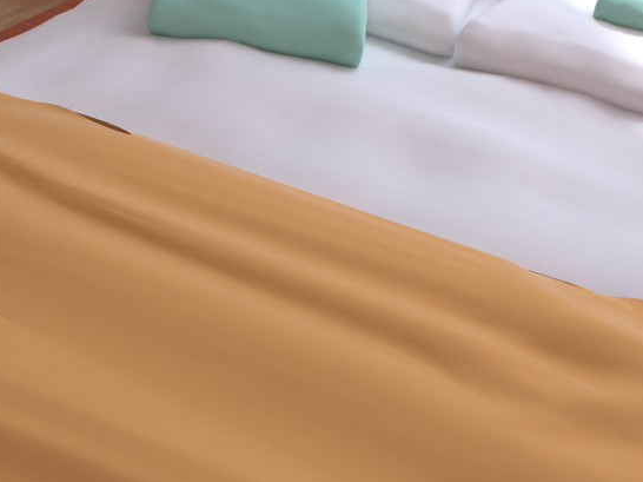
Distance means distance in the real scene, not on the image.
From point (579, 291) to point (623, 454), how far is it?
0.30 m

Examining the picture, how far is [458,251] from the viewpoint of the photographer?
57.4 inches

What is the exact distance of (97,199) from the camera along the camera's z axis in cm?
146

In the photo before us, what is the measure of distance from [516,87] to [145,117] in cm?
71

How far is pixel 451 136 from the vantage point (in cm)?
177

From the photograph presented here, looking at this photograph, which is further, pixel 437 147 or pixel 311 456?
pixel 437 147

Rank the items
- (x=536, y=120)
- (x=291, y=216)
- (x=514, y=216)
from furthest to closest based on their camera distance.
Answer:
(x=536, y=120) > (x=514, y=216) > (x=291, y=216)

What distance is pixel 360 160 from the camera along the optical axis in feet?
5.53

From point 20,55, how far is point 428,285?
2.90 ft

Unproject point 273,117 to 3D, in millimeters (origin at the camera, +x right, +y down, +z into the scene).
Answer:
(-81, -211, 1782)

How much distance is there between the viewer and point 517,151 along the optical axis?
1.76 metres

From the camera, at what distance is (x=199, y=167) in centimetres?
156

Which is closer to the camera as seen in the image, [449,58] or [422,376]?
[422,376]

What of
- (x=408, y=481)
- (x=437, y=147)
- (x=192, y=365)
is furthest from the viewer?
(x=437, y=147)

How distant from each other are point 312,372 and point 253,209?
333mm

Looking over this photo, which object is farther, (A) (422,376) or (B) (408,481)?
(A) (422,376)

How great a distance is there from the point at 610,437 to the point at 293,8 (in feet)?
3.56

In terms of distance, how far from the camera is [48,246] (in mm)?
1362

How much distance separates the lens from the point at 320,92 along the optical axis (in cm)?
185

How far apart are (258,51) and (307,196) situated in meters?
0.52

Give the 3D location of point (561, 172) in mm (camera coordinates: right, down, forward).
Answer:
(408, -116, 1749)

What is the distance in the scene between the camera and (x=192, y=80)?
1.84m

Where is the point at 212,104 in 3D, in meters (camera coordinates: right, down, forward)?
(-0.18, -0.23, 1.77)
